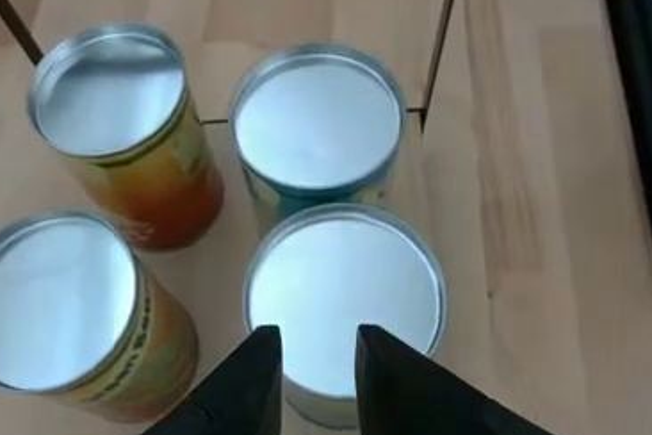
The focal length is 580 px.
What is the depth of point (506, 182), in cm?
35.4
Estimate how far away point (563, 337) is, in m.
0.32
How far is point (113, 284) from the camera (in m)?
0.20
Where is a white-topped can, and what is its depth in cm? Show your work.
Position in the image: (317, 122)
Endpoints: (238, 148), (405, 109)
Apparent span = √((405 - 238)² + (148 - 109)²) = 171 px
True span ≈ 6.6 cm
Distance from the camera = focal length · true span / apparent span = 580 · 6.6 / 171 = 22.4 cm
